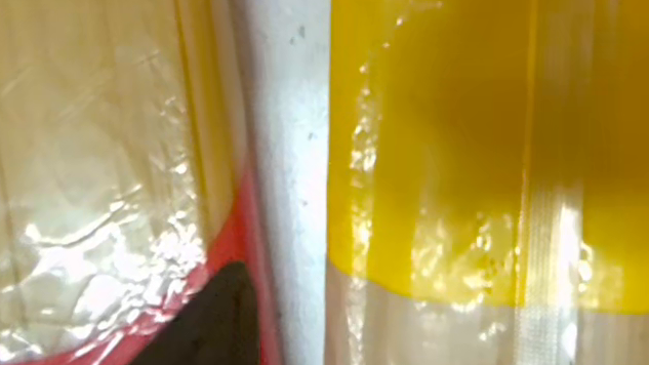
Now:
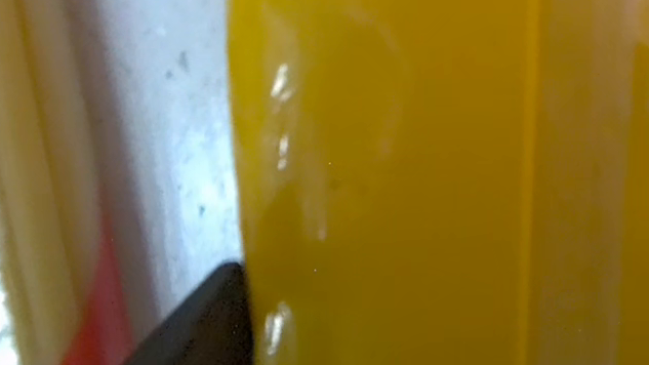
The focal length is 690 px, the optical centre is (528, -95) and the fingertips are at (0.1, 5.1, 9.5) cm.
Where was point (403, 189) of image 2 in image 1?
[452, 103]
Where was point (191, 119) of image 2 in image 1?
[305, 72]
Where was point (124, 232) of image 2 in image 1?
[259, 147]
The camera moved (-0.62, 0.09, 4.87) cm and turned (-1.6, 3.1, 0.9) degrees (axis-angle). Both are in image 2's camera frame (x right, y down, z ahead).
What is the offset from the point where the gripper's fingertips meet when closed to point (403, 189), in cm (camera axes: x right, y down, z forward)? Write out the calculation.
Match in image 1: (452, 103)
Lens distortion: small
With the camera's turn undone = (452, 103) rotated by (1.6, -3.1, -0.9) degrees = (418, 85)
Shift in y = 85 - 189 = -104 px
Pixels from centre = 85 - (-95) = 180 px
Depth = (focal length * move down - pixels from centre * move ahead) / shift = (690 * 0.09 - 180 * 4.87) / (-104) = (62.1 - 876.6) / (-104) = -814.5 / (-104) = 7.8 cm
Right of the camera ~ -1.4 cm
Down from the camera ~ 3.0 cm
Offset = (right, down, depth) - fingertips = (-1.4, 3.0, 7.8) - (0.1, 5.1, 9.5) = (-1.5, -2.1, -1.7) cm
Between the fingers? no
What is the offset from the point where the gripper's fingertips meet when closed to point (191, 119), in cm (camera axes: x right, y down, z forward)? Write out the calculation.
Match in image 1: (305, 72)
Lens distortion: small
With the camera's turn undone = (305, 72) rotated by (1.6, -3.1, -0.9) degrees = (267, 59)
Shift in x = 267 - 191 = 76 px
Pixels from centre = 267 - 528 = -261 px
Depth = (focal length * move right - pixels from centre * move ahead) / shift = (690 * (-0.62) - (-261) * 4.87) / 76 = (-427.8 - (-1271.07)) / 76 = 843.27 / 76 = 11.1 cm
Right of the camera ~ -5.4 cm
Down from the camera ~ 3.2 cm
Offset = (right, down, depth) - fingertips = (-5.4, 3.2, 11.1) - (0.1, 5.1, 9.5) = (-5.5, -1.9, 1.6) cm
Between the fingers? no
